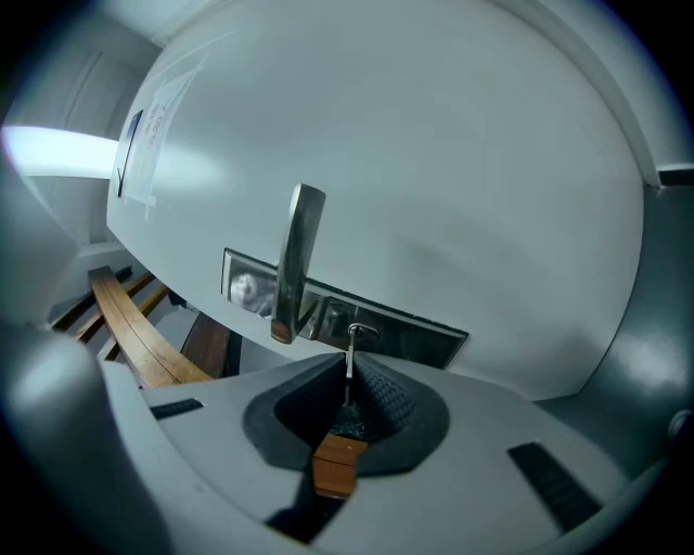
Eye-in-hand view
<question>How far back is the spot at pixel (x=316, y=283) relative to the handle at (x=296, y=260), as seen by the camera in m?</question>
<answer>0.062 m</answer>
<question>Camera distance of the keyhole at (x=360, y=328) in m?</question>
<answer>0.186 m</answer>
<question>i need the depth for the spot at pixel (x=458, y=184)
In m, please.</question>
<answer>0.136 m</answer>
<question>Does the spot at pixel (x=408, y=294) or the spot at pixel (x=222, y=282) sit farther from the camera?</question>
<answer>the spot at pixel (x=222, y=282)</answer>
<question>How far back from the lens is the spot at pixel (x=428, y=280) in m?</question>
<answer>0.167 m</answer>
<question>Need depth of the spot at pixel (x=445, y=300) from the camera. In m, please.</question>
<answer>0.170 m</answer>
